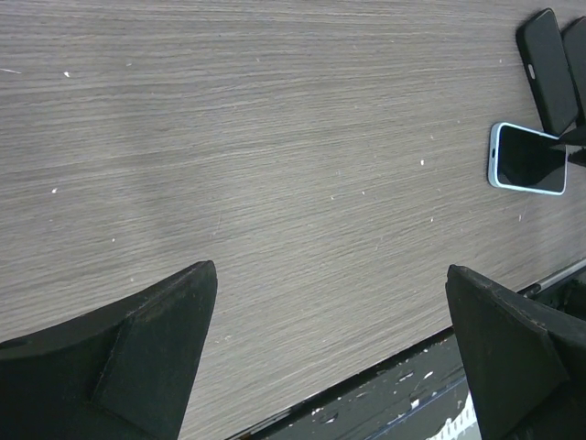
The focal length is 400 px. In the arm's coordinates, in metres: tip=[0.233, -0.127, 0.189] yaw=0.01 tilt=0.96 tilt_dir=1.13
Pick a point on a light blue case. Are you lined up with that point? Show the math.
Light blue case: pixel (500, 126)
Going straight down, the gripper lands at: (208, 236)
Error right in the picture: about 0.334 m
Error up in the picture: about 0.116 m
Picture right, in the arm's axes = (cos(yaw), sin(yaw)) = (cos(0.01), sin(0.01)) = (1.000, 0.010)
Picture up, in the arm's axes = (-sin(yaw), cos(yaw)) = (-0.010, 1.000)
Move = error right * picture right + error up * picture up = 0.334 * (1.000, 0.010) + 0.116 * (-0.010, 1.000) = (0.333, 0.119) m
Goal = tip + move = (0.233, -0.127) + (0.333, 0.119) = (0.566, -0.008) m
Distance to move = sqrt(0.333^2 + 0.119^2) = 0.354 m
Lined up (within 0.02 m)? 0.354 >= 0.02, so no
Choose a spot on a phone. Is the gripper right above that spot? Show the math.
Phone: pixel (526, 160)
Going straight down, the gripper lands at: (208, 236)
Error right in the picture: about 0.388 m
Error up in the picture: about 0.078 m
Picture right, in the arm's axes = (cos(yaw), sin(yaw)) = (cos(0.01), sin(0.01)) = (1.000, 0.010)
Picture up, in the arm's axes = (-sin(yaw), cos(yaw)) = (-0.010, 1.000)
Move = error right * picture right + error up * picture up = 0.388 * (1.000, 0.010) + 0.078 * (-0.010, 1.000) = (0.387, 0.082) m
Goal = tip + move = (0.233, -0.127) + (0.387, 0.082) = (0.620, -0.045) m
Distance to move = sqrt(0.387^2 + 0.082^2) = 0.396 m
Lined up (within 0.02 m)? 0.396 >= 0.02, so no
